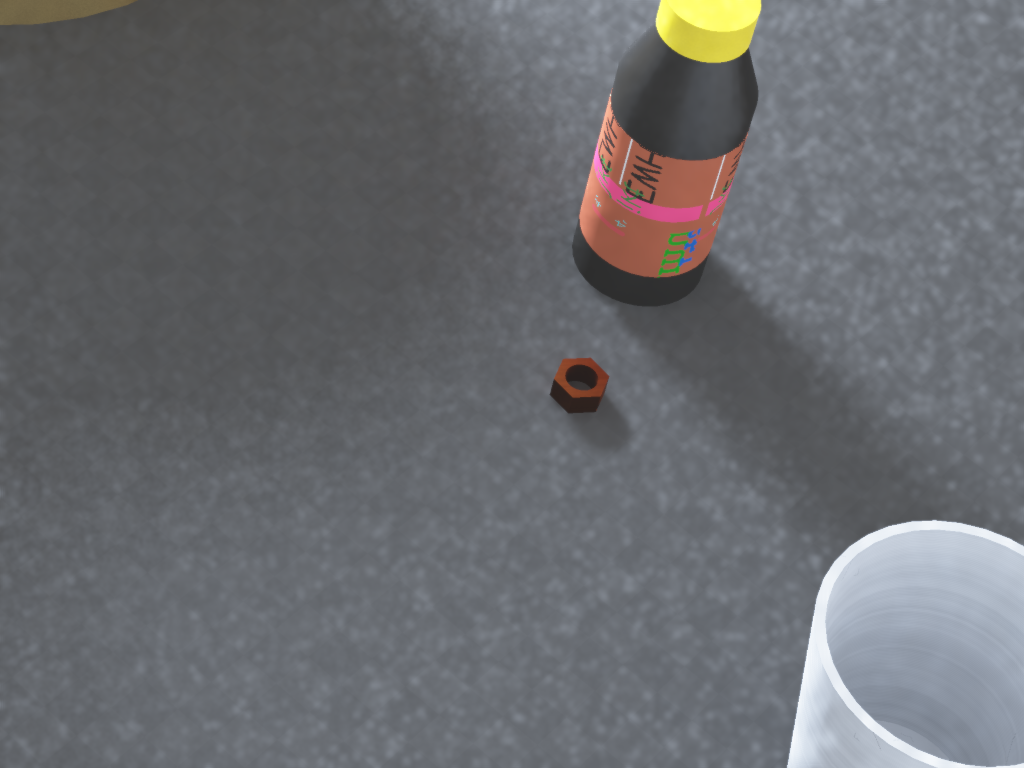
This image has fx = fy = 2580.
Prompt: Teleop here, how wide is the nut @ (580, 374) so I can set the jaws? In cm, please.
Response: 1.6

Prompt: What is the direct line distance between the nut @ (580, 374) and the bottle @ (668, 152)? In cm, please.
Response: 7.9

